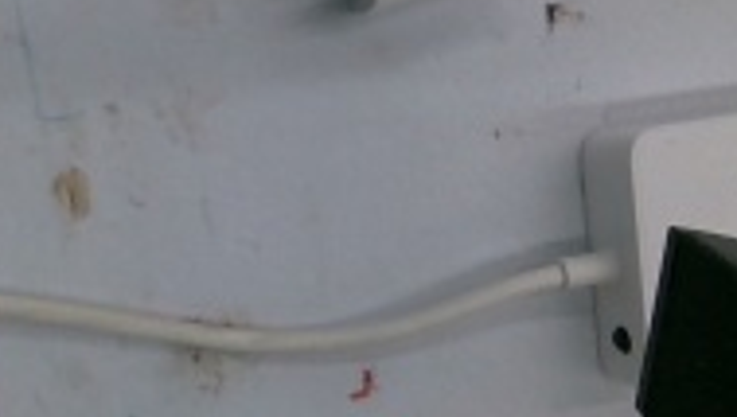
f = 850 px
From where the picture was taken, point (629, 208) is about 27 cm away.
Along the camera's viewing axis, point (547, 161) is 29 cm out.
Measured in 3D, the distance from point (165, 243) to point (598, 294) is 14 cm.
